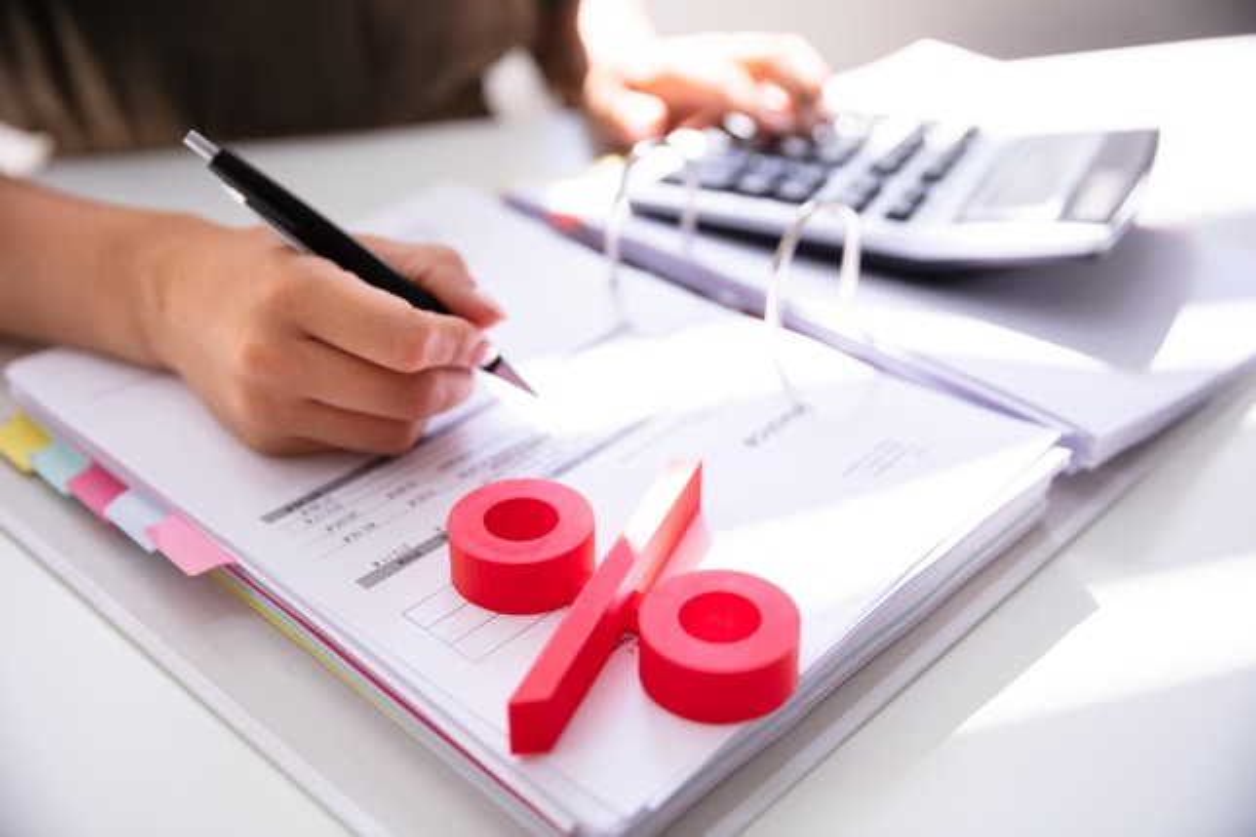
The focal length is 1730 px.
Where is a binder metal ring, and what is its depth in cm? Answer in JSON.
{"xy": [623, 198], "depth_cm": 60.1}
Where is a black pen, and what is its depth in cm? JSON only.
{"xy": [320, 237], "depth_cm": 49.3}
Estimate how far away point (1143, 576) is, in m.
0.479
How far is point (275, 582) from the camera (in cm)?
45.3
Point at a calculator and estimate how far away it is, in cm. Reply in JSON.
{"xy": [913, 190], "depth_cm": 61.2}
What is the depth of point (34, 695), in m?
0.446
